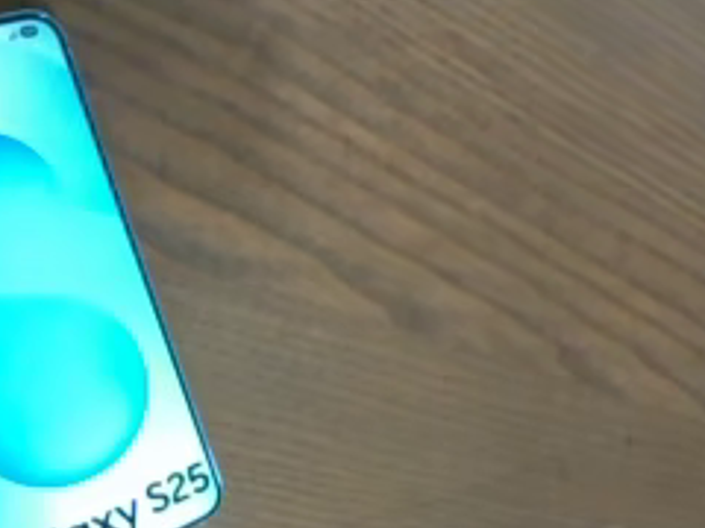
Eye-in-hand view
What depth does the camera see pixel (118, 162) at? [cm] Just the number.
27.4

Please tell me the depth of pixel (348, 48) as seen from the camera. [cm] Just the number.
32.2

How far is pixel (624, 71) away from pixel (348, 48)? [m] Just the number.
0.137

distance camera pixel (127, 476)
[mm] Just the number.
257

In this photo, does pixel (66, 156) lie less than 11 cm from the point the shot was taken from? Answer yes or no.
No.

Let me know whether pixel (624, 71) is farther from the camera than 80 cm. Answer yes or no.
No.

